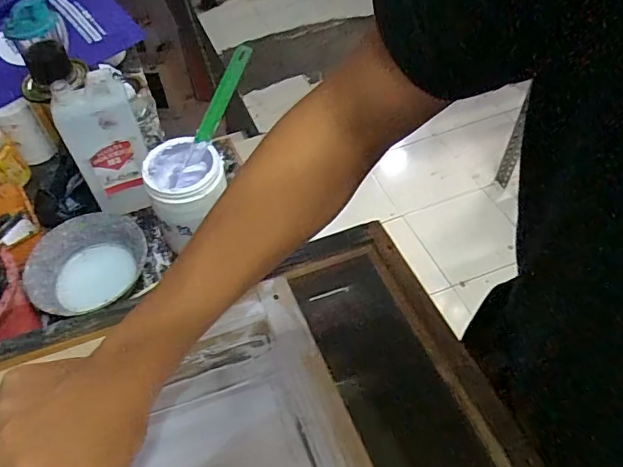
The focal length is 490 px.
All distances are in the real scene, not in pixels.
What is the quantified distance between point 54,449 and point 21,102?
2.103ft

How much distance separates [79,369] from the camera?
0.975 ft

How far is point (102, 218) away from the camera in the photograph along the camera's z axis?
2.146 ft

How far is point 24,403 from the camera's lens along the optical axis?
0.27 metres

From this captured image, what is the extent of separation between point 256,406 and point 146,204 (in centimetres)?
42.5

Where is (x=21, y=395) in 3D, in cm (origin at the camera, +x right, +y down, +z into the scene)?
(-17.4, 9.8, 27.5)

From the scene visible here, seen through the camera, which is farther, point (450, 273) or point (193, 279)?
point (450, 273)

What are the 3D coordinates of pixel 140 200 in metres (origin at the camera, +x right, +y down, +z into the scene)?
(-0.260, -0.050, 0.715)

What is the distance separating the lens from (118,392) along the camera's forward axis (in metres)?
0.30

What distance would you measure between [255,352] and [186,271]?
0.14 metres

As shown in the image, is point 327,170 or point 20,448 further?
point 327,170

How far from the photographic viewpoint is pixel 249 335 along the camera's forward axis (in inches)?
17.31

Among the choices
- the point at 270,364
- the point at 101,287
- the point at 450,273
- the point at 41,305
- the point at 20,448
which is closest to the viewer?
the point at 20,448

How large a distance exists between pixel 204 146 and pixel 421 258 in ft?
3.67

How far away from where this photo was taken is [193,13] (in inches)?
101.73

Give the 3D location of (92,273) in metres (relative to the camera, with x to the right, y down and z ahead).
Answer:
(-0.310, 0.058, 0.662)

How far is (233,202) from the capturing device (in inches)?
13.45

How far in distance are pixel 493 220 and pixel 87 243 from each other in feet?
4.56

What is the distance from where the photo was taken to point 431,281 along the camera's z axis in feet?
5.14

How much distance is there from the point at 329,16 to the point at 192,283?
2.72m

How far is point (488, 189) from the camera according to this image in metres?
1.75

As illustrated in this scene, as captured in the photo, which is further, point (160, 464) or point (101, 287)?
point (101, 287)

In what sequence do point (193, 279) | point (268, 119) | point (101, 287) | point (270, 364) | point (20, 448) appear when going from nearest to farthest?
point (20, 448), point (193, 279), point (270, 364), point (101, 287), point (268, 119)
